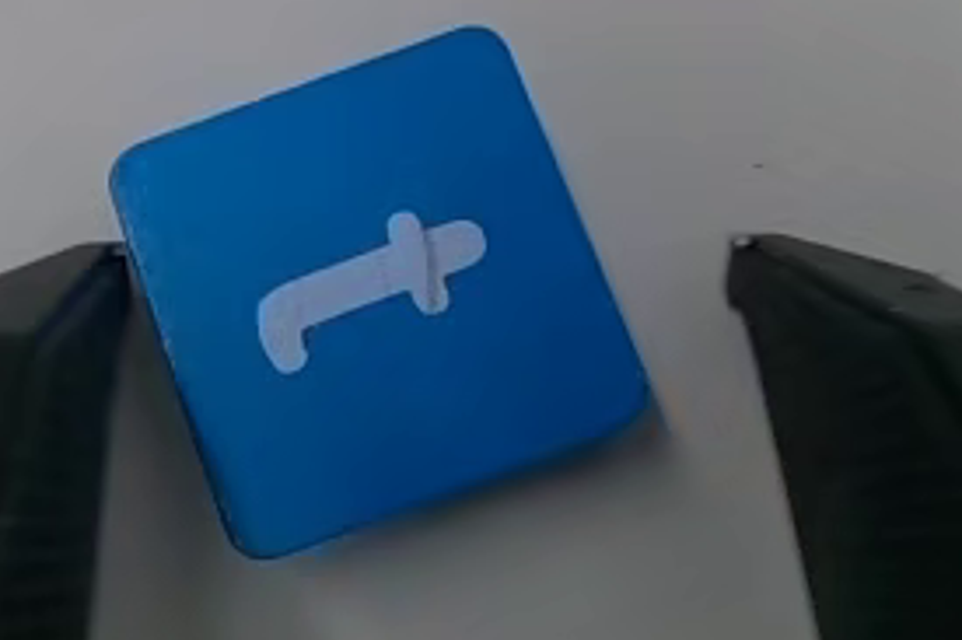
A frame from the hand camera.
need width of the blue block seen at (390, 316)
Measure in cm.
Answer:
3.0 centimetres
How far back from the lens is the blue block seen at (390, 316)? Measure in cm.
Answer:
9.6 centimetres
